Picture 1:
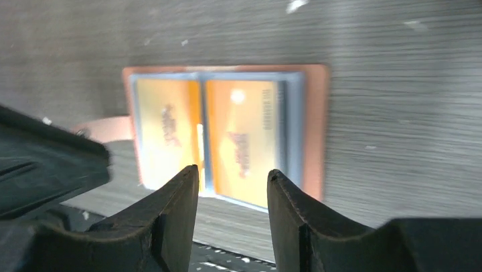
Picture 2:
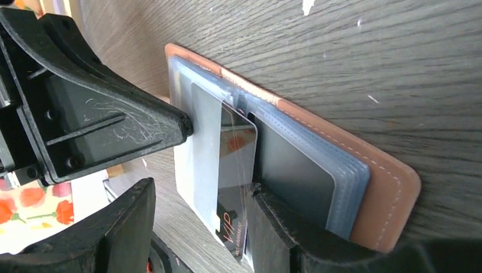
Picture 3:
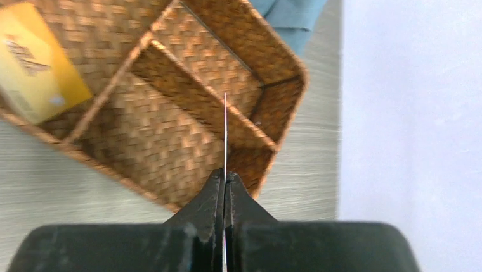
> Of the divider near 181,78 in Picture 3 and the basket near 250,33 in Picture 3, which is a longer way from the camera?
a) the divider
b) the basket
b)
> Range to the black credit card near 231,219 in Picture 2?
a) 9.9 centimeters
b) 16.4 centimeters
b)
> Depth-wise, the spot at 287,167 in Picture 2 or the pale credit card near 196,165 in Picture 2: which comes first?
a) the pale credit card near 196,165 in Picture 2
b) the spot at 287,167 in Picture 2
b)
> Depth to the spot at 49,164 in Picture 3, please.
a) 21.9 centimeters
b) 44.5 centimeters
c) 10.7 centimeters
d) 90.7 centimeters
a)
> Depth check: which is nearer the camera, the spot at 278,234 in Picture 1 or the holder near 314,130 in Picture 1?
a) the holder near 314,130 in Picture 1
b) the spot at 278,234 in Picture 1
b)
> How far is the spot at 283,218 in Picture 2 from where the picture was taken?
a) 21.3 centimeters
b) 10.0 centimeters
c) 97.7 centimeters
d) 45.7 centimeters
b)
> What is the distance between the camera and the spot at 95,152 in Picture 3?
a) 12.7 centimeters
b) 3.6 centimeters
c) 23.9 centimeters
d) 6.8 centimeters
c)
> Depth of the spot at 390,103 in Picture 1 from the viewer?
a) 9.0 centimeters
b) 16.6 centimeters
b)
